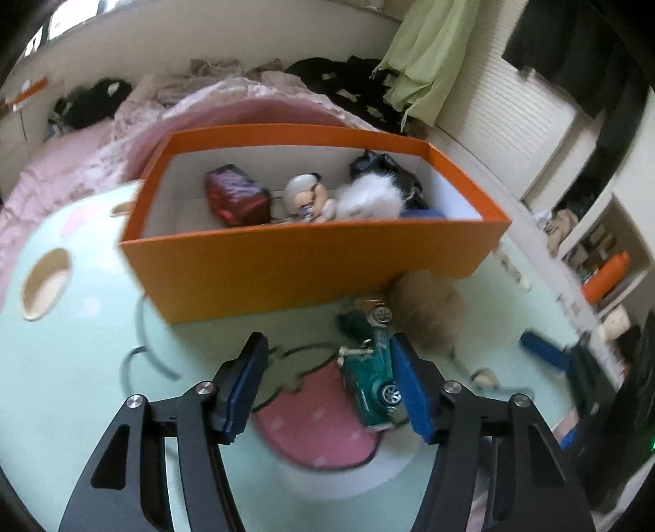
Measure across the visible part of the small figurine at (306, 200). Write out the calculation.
Actual span: about 3.5 cm
Endpoints: (288, 212), (326, 189)
Span in pixels = sqrt((326 - 288)^2 + (212 - 189)^2) = 44 px
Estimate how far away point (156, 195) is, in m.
0.13
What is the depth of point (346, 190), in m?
0.19
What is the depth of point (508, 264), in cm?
23.5
